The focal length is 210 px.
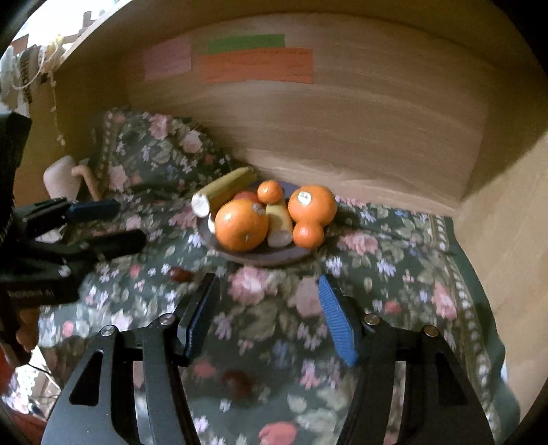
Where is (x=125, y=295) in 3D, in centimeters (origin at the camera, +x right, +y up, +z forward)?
(-17.1, -8.3, 20.1)

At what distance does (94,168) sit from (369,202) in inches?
21.86

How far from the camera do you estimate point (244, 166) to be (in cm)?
41.8

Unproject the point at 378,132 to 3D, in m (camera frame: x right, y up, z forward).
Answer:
(0.178, 0.152, 0.284)

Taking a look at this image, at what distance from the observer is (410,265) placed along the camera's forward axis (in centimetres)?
24.6

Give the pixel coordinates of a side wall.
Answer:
(496, 239)

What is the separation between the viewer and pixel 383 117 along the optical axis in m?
0.266

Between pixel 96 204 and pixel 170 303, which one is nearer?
pixel 96 204

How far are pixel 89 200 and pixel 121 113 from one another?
0.181 m

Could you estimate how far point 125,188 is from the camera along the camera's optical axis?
0.337 meters

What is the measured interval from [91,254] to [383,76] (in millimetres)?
391

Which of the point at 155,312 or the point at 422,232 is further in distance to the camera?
the point at 422,232

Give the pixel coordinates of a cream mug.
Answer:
(63, 178)

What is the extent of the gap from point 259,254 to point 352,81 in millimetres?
291

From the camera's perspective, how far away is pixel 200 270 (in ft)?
0.814

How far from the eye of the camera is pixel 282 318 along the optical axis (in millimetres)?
198

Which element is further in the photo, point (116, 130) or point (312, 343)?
point (116, 130)

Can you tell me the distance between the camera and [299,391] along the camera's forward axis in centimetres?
13.7

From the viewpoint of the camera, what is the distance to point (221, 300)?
21.6 cm
